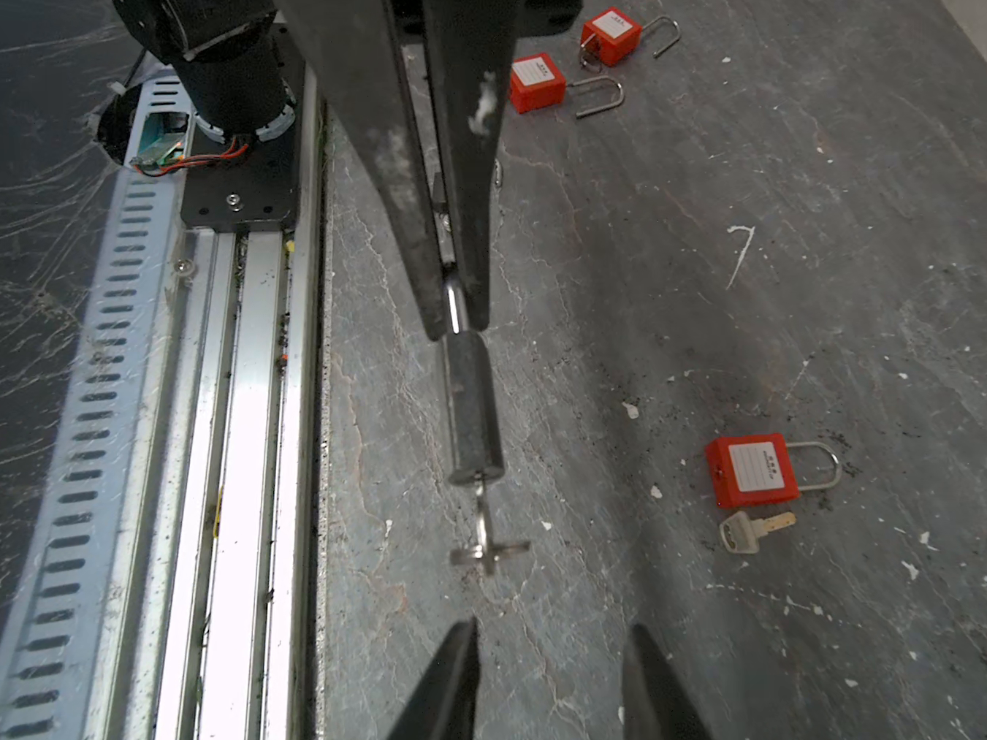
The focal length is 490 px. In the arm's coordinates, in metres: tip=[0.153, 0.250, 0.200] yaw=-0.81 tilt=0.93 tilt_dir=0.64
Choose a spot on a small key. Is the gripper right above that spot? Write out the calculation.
Small key: pixel (739, 531)
Spot straight below the gripper: (489, 631)
Offset right in the image ≈ 0.152 m
Offset up in the image ≈ 0.049 m
Image right, in the arm's axes = (cos(yaw), sin(yaw)) = (cos(-0.81), sin(-0.81)) = (0.689, -0.724)
Image up, in the arm's axes = (-sin(yaw), cos(yaw)) = (0.724, 0.689)
Move = offset right × image right + offset up × image up = 0.152 × (0.689, -0.724) + 0.049 × (0.724, 0.689) = (0.140, -0.076) m
New position = tip + move = (0.153, 0.250) + (0.140, -0.076) = (0.293, 0.174) m
Length of the move = √(0.140² + (-0.076)²) = 0.159 m
Lined up (within 0.02 m)? 0.159 ≥ 0.02, so no
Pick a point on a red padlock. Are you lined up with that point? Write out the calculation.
Red padlock: pixel (749, 464)
Spot straight below the gripper: (489, 631)
Offset right in the image ≈ 0.154 m
Offset up in the image ≈ 0.084 m
Image right, in the arm's axes = (cos(yaw), sin(yaw)) = (cos(-0.81), sin(-0.81)) = (0.689, -0.724)
Image up, in the arm's axes = (-sin(yaw), cos(yaw)) = (0.724, 0.689)
Move = offset right × image right + offset up × image up = 0.154 × (0.689, -0.724) + 0.084 × (0.724, 0.689) = (0.167, -0.054) m
New position = tip + move = (0.153, 0.250) + (0.167, -0.054) = (0.320, 0.196) m
Length of the move = √(0.167² + (-0.054)²) = 0.176 m
Lined up (within 0.02 m)? 0.176 ≥ 0.02, so no
